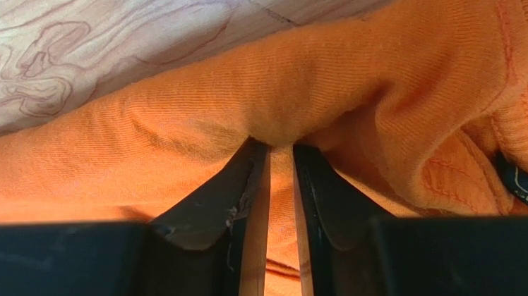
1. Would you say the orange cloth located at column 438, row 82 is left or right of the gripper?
right
